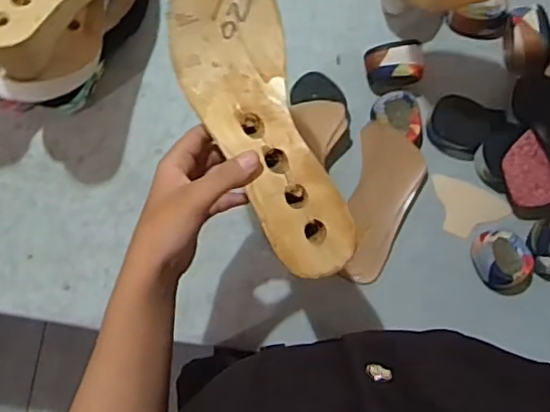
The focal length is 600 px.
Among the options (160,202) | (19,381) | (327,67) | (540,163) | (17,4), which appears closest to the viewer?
(160,202)

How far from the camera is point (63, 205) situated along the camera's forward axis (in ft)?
2.150

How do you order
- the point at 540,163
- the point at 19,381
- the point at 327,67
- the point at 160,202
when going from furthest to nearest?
the point at 19,381
the point at 327,67
the point at 540,163
the point at 160,202

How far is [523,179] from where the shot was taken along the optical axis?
60.7 cm

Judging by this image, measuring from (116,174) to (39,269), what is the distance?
132 millimetres

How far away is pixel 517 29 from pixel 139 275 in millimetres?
472

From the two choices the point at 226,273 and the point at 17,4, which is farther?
the point at 226,273

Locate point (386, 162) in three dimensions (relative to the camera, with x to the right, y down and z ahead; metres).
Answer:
(0.118, -0.046, 0.631)

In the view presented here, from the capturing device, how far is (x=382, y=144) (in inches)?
24.81

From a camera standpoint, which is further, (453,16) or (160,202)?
(453,16)

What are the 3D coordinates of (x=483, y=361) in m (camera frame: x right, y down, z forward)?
(0.127, 0.095, 0.363)

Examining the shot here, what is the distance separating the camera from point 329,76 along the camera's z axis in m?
0.676

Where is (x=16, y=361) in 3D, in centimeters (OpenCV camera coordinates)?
(-60.8, 36.6, 138.8)

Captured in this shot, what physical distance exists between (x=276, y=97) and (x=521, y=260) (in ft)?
1.057

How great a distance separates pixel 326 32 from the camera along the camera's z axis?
0.681 metres

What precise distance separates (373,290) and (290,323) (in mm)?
94

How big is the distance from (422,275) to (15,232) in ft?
1.456

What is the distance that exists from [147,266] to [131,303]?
0.029 metres

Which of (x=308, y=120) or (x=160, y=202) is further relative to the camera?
(x=308, y=120)

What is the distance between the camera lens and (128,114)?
0.678 metres

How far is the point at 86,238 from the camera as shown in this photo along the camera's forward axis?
64.3 cm

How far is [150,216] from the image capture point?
0.417 m

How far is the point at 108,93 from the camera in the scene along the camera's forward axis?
26.90 inches
